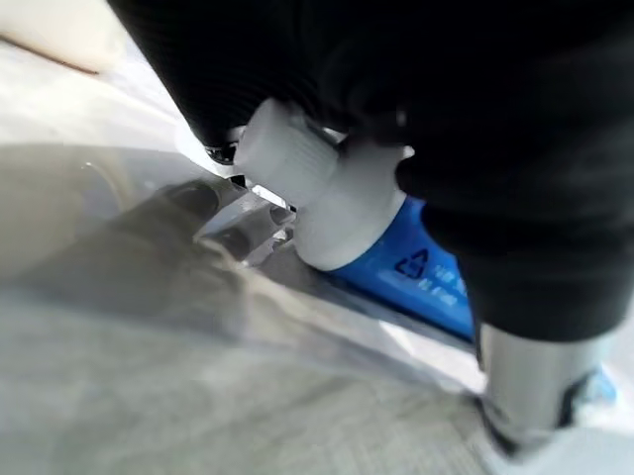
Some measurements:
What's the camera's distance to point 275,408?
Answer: Roughly 12.6 cm.
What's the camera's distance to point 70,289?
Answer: Roughly 12.4 cm.
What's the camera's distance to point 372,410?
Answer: Roughly 16.5 cm.
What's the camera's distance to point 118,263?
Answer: Roughly 7.7 cm.
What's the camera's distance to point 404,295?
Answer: Roughly 12.2 cm.
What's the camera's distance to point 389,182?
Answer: Roughly 8.8 cm.
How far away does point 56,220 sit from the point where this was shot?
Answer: Maybe 14.0 cm.
